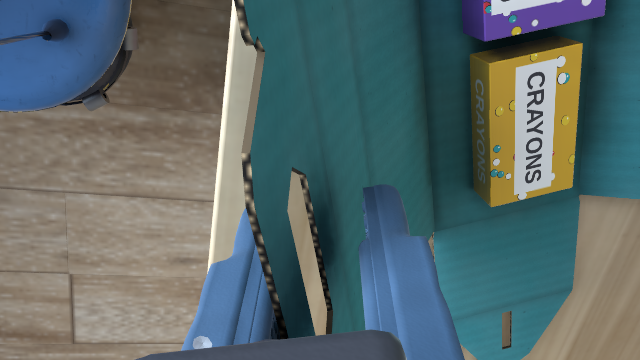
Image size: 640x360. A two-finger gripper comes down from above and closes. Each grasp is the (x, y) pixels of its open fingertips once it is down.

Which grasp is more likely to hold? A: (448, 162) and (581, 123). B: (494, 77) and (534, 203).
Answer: A

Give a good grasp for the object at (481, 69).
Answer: [[440, 142], [589, 92]]

